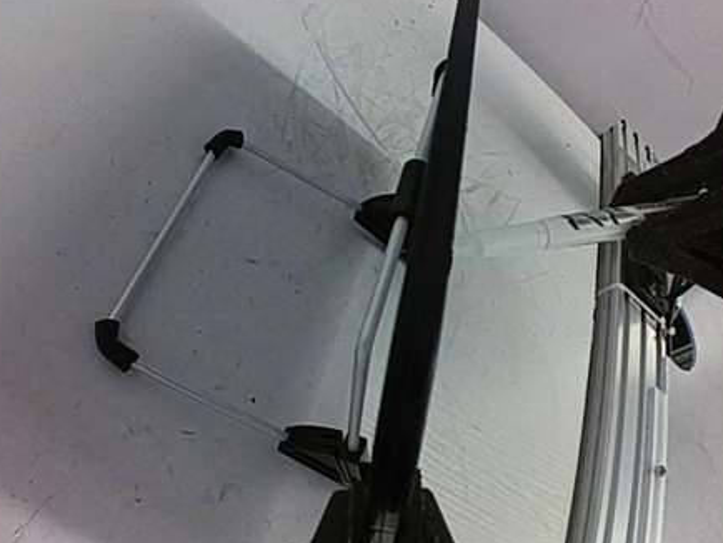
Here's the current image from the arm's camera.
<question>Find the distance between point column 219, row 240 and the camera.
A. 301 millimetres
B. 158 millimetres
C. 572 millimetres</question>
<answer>A</answer>
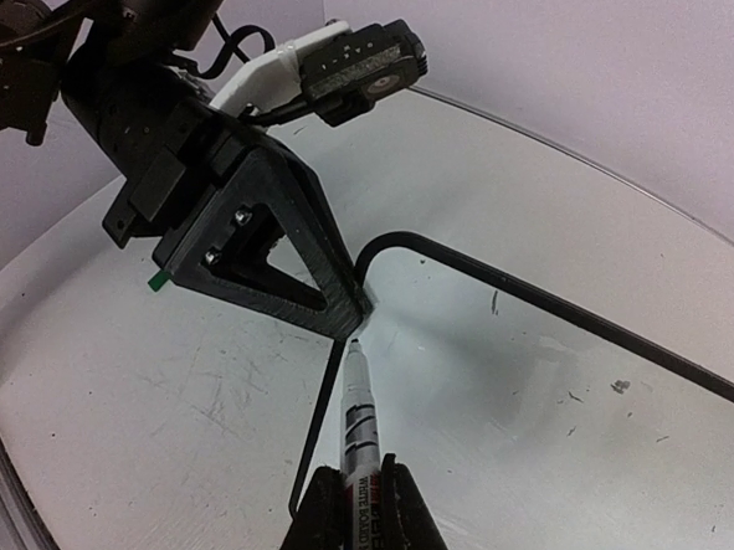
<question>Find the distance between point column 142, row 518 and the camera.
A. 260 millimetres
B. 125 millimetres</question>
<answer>A</answer>
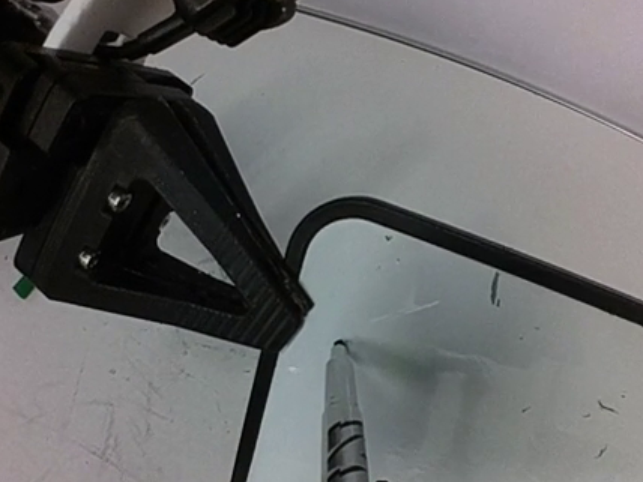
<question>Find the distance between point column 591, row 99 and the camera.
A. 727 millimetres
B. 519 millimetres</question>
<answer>B</answer>
